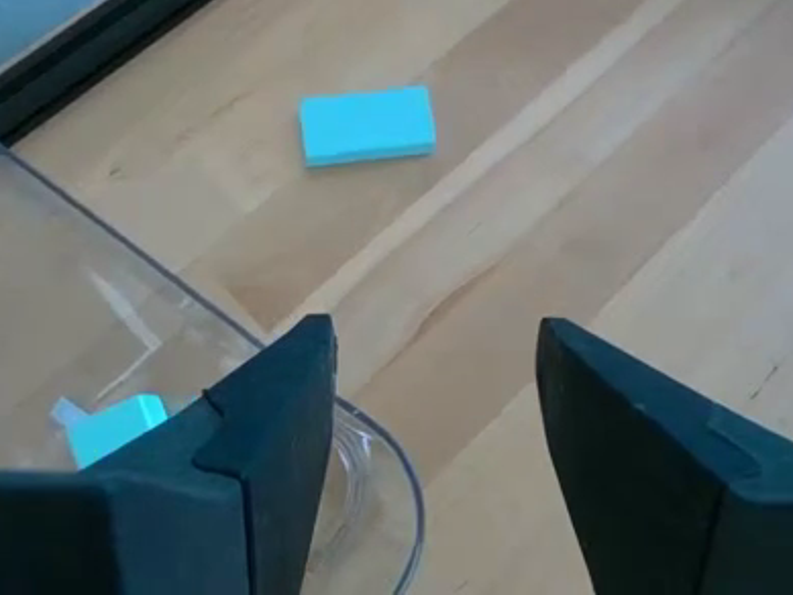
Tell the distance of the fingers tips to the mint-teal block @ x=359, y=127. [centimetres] 21.4 cm
